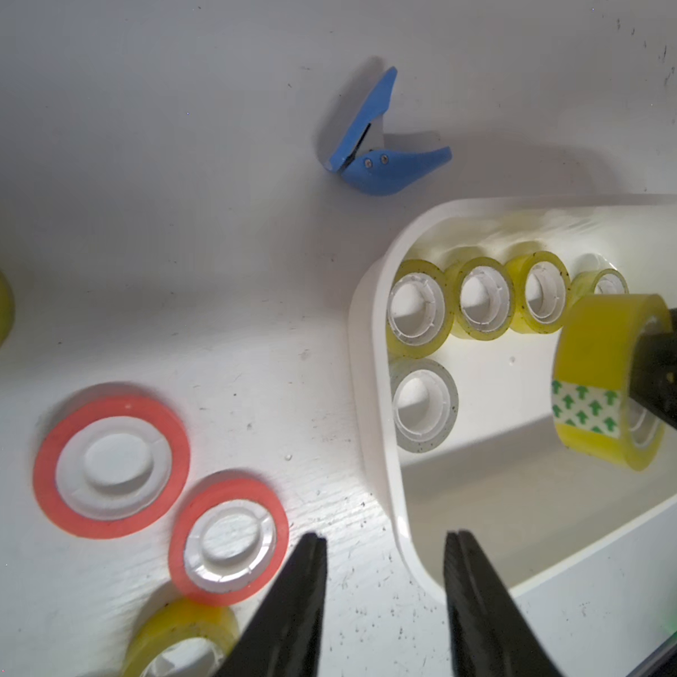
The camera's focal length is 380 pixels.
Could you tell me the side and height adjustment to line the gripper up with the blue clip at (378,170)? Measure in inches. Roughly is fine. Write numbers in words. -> left zero inches, up three inches
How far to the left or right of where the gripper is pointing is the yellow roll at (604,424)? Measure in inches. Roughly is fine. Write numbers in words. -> right two inches
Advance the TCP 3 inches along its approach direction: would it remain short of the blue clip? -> yes
